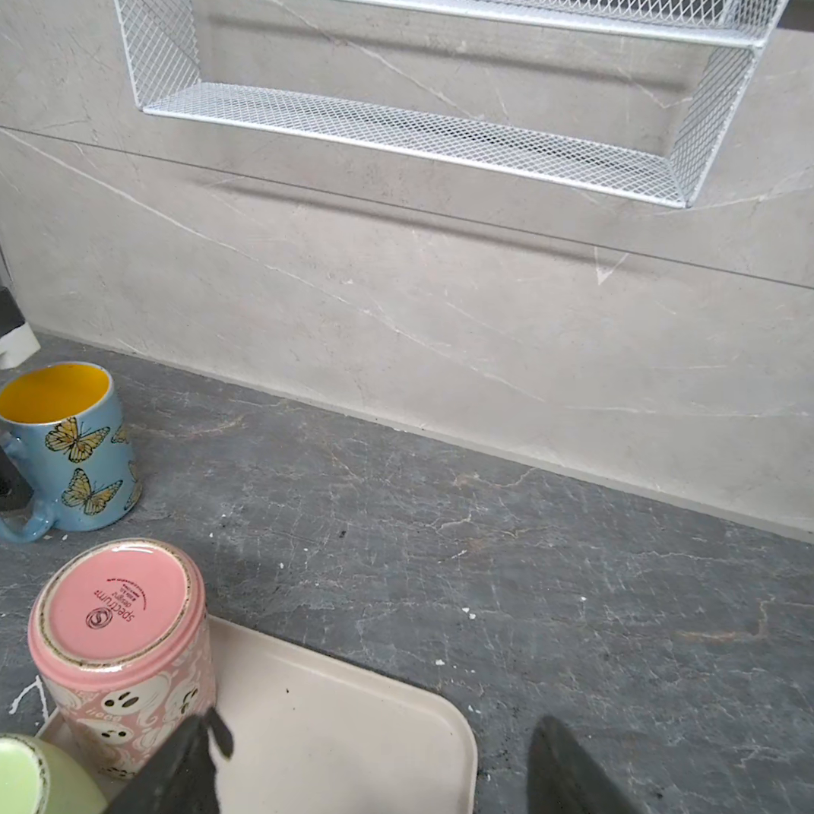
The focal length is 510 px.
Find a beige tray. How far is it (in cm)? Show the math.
Location: (352, 763)
Endpoints: (229, 760), (476, 769)
Span in pixels = sqrt((476 - 229)**2 + (769 - 760)**2) = 247 px
Real span ~ 16.0 cm
Distance = focal length * real span / span in pixels = 510 * 16.0 / 247 = 33.0 cm
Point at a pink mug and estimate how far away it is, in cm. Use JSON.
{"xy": [118, 618], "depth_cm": 27.1}
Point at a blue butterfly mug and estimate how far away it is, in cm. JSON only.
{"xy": [83, 469], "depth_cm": 41.0}
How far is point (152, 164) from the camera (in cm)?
56.2
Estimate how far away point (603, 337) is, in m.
0.526
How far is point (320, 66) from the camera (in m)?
0.468
